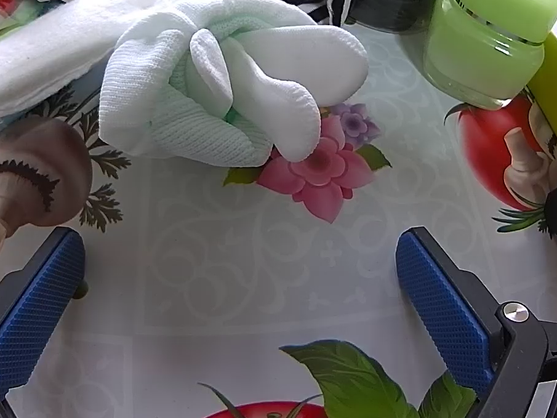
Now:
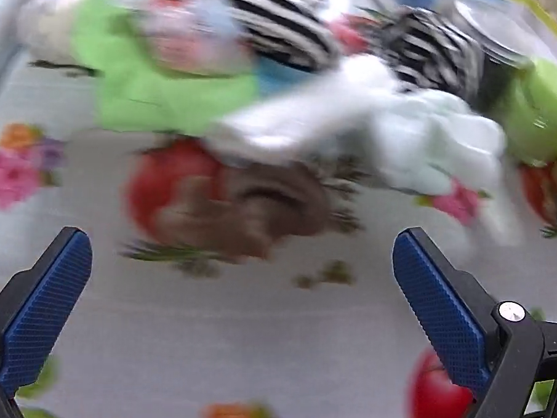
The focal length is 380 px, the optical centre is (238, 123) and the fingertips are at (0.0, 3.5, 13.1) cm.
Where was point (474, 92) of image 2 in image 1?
out of view
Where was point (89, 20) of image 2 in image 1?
out of view
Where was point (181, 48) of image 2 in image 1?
out of view
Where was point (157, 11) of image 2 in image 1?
out of view
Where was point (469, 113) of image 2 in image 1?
[300, 21]
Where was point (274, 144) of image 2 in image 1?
out of view
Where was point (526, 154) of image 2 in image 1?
[472, 90]
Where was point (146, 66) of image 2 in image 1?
out of view
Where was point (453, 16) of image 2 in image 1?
out of view
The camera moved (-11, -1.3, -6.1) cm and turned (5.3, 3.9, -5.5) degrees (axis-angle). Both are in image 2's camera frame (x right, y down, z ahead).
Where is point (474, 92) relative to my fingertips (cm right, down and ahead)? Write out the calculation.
Match in image 1: out of view, so can't triangulate
Depth by eye ~ 21.5 cm
Right of the camera ~ 15.5 cm
Down from the camera ~ -2.0 cm
Offset = (right, down, depth) - fingertips = (15.5, -2.0, 21.5) - (0.0, 3.5, 13.1) = (15.5, -5.5, 8.4) cm
Between the fingers? no
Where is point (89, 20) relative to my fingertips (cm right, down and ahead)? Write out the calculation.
Match in image 1: out of view, so can't triangulate
Depth by eye ~ 18.6 cm
Right of the camera ~ -8.0 cm
Down from the camera ~ -5.5 cm
Offset = (right, down, depth) - fingertips = (-8.0, -5.5, 18.6) - (0.0, 3.5, 13.1) = (-8.0, -9.0, 5.5) cm
Between the fingers? no
